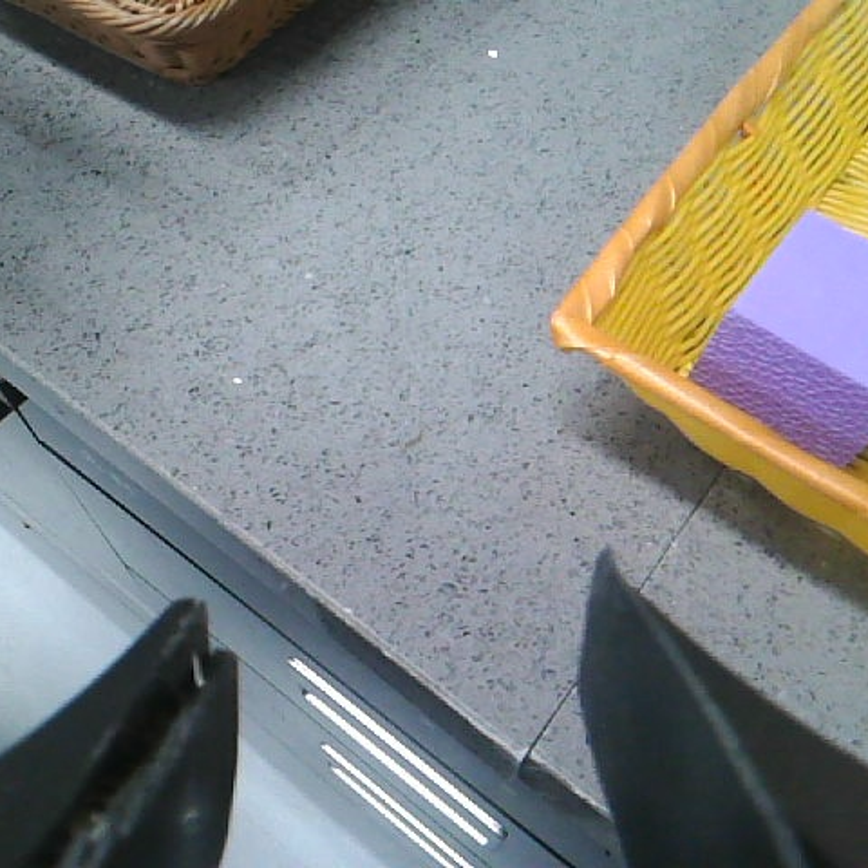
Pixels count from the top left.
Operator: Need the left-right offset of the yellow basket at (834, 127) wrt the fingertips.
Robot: right: 19.7 centimeters
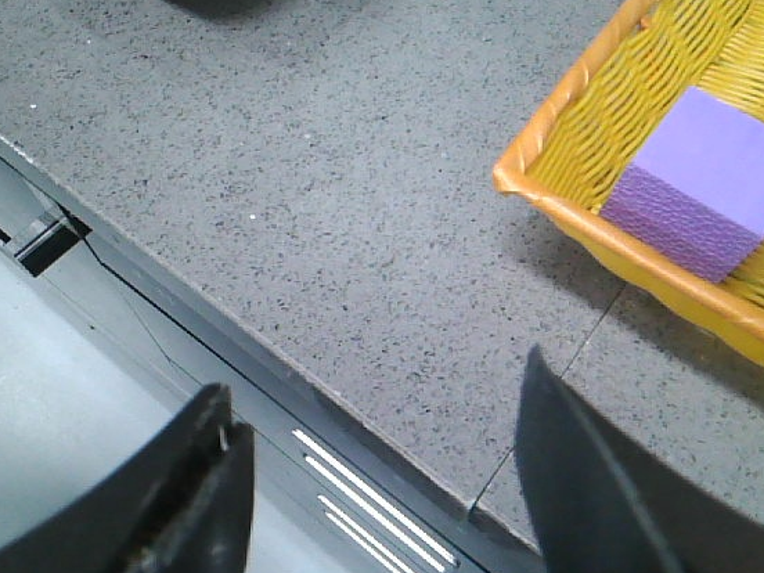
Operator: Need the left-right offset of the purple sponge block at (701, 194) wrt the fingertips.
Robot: right: 13.2 centimeters
